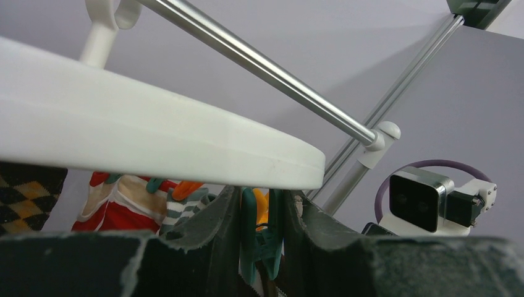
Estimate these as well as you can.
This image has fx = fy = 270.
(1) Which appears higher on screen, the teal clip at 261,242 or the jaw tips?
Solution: The jaw tips.
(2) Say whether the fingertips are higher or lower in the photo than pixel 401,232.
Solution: Higher.
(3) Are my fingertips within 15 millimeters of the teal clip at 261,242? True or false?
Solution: False.
